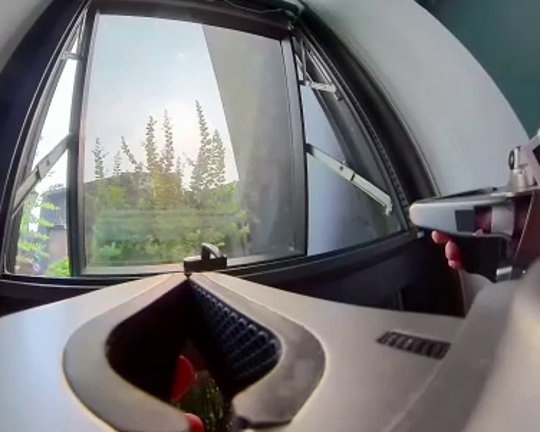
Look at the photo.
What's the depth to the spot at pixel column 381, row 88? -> 20.0 inches
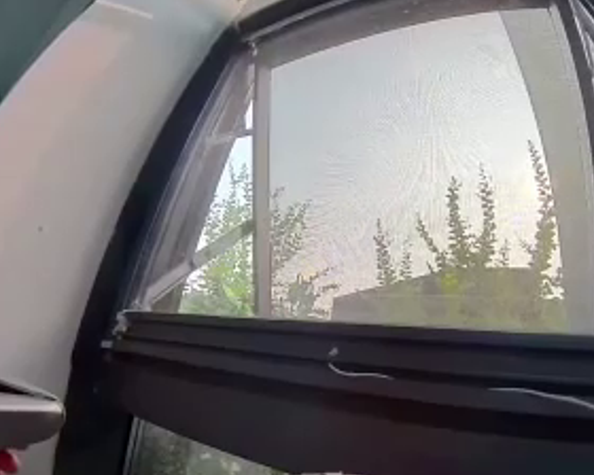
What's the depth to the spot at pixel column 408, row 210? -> 23.8 inches
